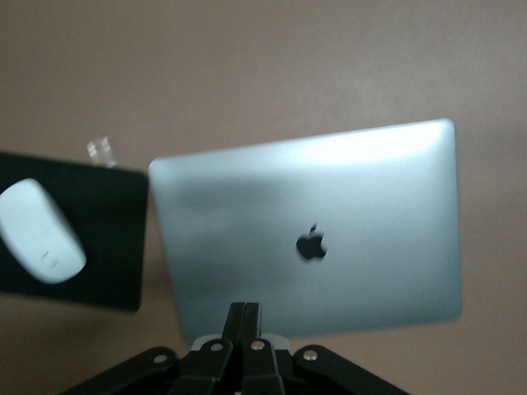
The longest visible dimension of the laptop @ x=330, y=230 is 304 millimetres.
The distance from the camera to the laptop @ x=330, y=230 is 328 millimetres.
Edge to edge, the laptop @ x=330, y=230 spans 211 millimetres.
